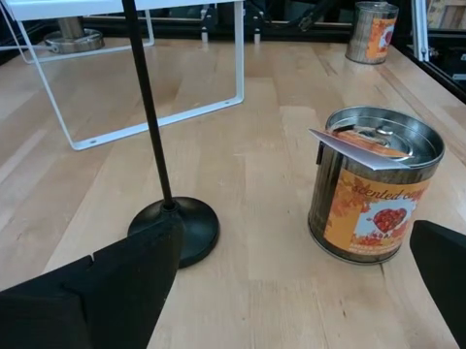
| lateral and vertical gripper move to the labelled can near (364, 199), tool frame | Right by 5.0 centimeters, then down by 2.3 centimeters |
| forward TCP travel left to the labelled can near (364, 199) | 8.1 centimeters |
